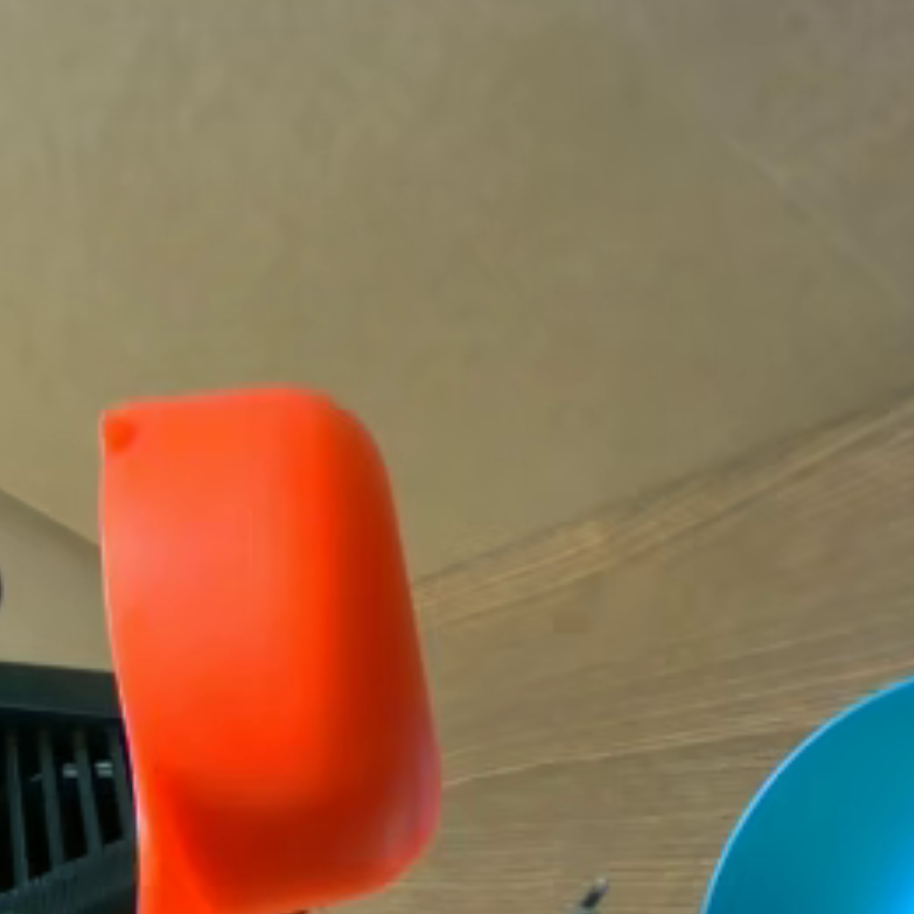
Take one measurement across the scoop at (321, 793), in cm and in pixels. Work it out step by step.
True size ≈ 3.1 cm
Edge pixels: (139, 803), (440, 788)
Size in pixels = sqrt((440 - 139)^2 + (803 - 788)^2) = 301 px
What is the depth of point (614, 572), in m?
0.642
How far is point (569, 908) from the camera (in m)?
0.550
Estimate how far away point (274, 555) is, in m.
0.104
